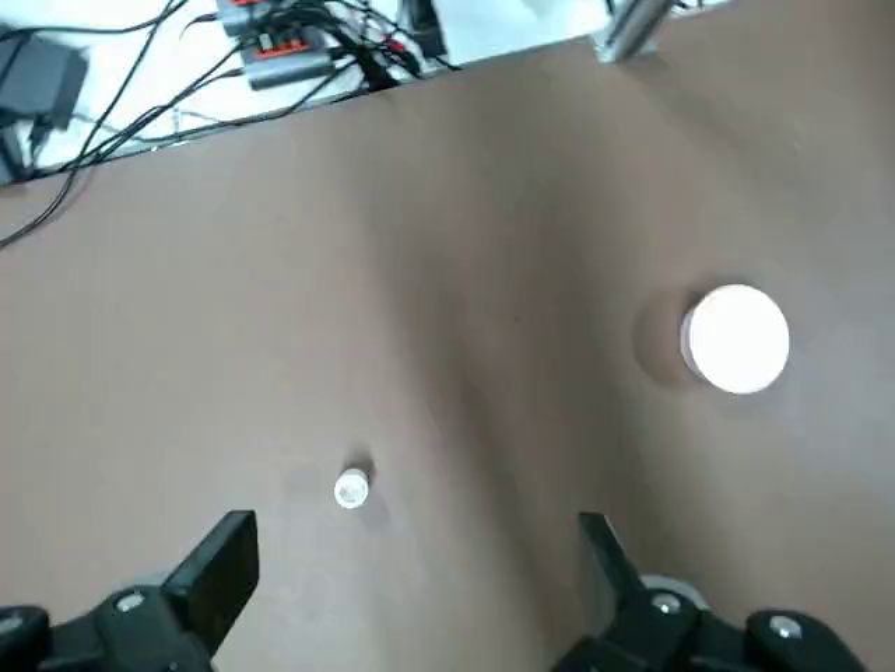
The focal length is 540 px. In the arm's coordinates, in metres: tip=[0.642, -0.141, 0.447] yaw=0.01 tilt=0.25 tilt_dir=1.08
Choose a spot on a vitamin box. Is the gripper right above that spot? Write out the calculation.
Vitamin box: pixel (350, 487)
Where the gripper would land: (401, 426)
Gap right in the picture ≈ -0.053 m
Gap up in the picture ≈ -0.059 m
Picture right, in the arm's axes = (cos(yaw), sin(yaw)) = (cos(0.01), sin(0.01)) = (1.000, 0.010)
Picture up, in the arm's axes = (-sin(yaw), cos(yaw)) = (-0.010, 1.000)
Move = gap right · picture right + gap up · picture up = -0.053 · (1.000, 0.010) + (-0.059) · (-0.010, 1.000) = (-0.052, -0.060) m
Target = tip + move = (0.642, -0.141) + (-0.052, -0.060) = (0.590, -0.201) m
Length of the move = √((-0.052)² + (-0.060)²) = 0.079 m
Lined up (within 0.02 m)? 0.079 ≥ 0.02, so no
